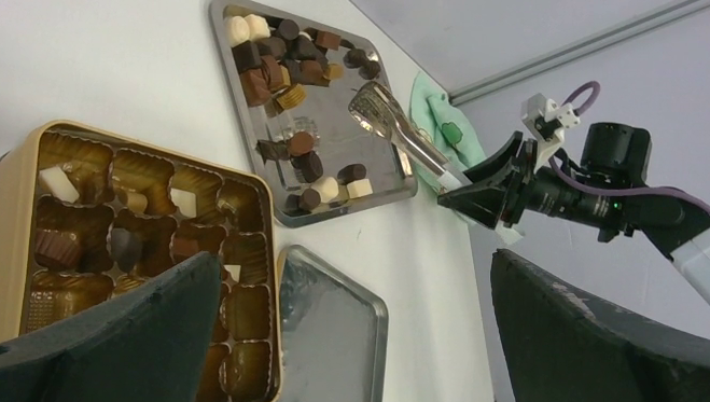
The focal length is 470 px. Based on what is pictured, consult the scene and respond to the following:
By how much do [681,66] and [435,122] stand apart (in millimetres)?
451

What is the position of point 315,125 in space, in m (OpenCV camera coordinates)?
(-0.049, -0.093, 0.574)

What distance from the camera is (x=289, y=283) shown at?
46.1 cm

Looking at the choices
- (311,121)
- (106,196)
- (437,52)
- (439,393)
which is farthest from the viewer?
(437,52)

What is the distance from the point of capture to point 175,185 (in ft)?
1.145

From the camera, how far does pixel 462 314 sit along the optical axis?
0.781m

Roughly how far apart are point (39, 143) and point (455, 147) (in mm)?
700

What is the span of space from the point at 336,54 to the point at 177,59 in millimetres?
289

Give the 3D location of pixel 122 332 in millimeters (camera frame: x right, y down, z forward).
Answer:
(-43, 25, 87)

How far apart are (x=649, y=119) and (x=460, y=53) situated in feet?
1.212

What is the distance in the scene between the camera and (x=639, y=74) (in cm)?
86.6

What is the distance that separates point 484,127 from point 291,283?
713mm

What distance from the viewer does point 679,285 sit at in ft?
2.468

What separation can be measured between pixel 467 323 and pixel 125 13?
661 millimetres

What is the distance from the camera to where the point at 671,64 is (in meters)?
0.838

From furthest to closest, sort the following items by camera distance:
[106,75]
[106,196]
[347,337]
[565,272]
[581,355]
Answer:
1. [565,272]
2. [347,337]
3. [106,75]
4. [106,196]
5. [581,355]

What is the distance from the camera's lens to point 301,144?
20.26 inches

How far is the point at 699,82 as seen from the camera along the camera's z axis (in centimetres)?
80.5

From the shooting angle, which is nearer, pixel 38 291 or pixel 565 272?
pixel 38 291

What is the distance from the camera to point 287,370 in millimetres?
433

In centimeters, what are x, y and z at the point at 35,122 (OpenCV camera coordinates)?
(-21.4, -5.3, 31.1)

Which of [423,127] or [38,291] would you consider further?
[423,127]

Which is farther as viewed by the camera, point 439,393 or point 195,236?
point 439,393
